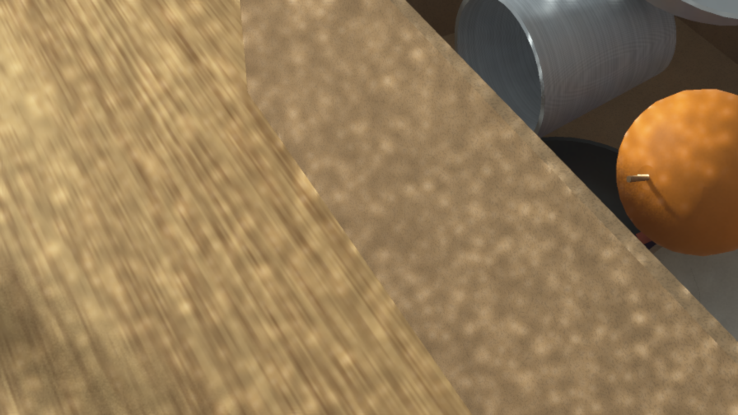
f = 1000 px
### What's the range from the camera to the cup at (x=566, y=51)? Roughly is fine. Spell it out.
Forty-nine centimetres.

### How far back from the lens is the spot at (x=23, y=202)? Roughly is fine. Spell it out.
Fifty-six centimetres.

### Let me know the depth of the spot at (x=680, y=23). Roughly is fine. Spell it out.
Sixty-eight centimetres.

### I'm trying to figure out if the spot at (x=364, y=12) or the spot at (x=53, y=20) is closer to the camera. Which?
The spot at (x=364, y=12).

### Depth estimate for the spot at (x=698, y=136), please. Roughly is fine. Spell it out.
Thirty-eight centimetres.

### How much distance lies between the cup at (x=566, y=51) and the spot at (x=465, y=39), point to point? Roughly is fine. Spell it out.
Eight centimetres.

